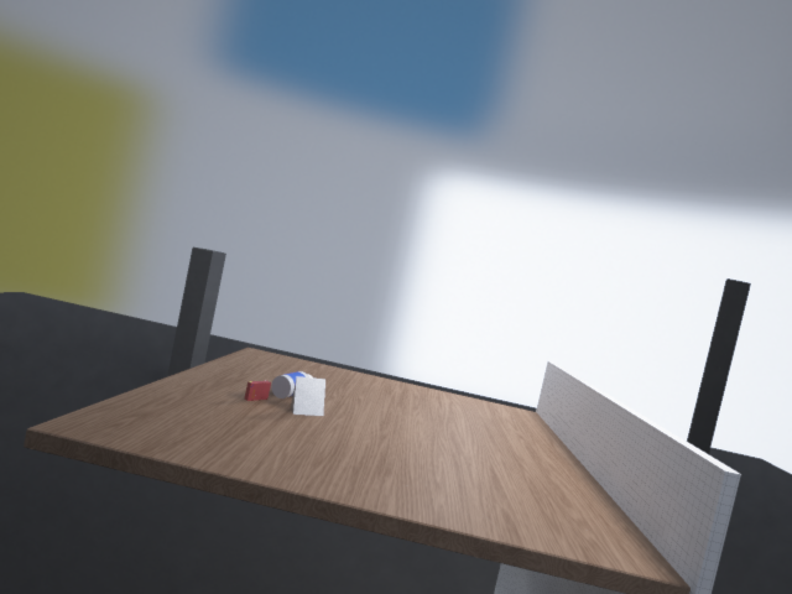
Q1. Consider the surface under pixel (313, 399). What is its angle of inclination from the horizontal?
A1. 66 degrees

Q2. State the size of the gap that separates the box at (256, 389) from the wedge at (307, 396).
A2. 0.07m

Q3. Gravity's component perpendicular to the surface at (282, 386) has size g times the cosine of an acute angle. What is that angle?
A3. 89 degrees

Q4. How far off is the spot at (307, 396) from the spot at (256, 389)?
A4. 0.11m

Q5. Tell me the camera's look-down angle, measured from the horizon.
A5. 2 degrees

